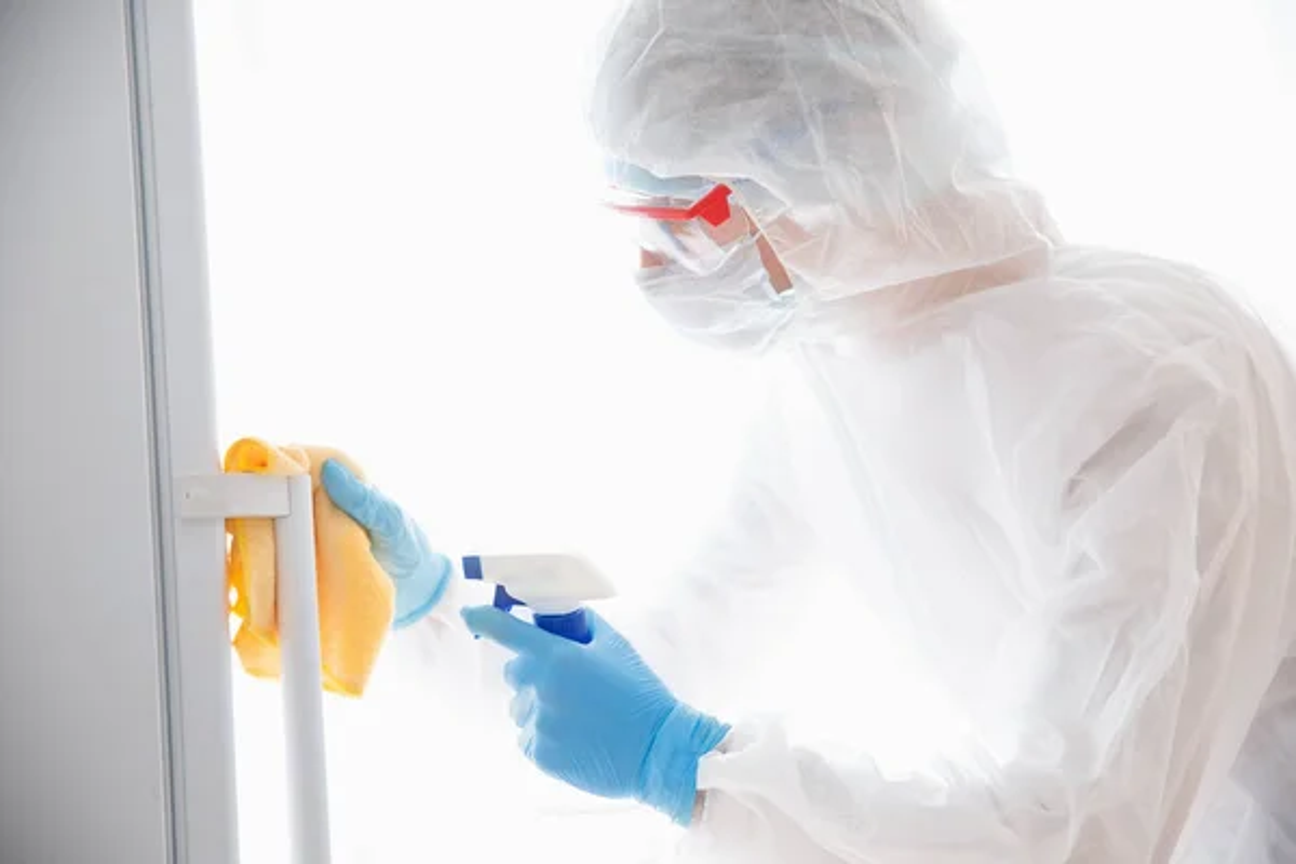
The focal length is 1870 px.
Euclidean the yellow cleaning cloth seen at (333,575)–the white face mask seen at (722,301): 0.44 metres.
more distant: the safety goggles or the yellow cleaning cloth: The safety goggles.
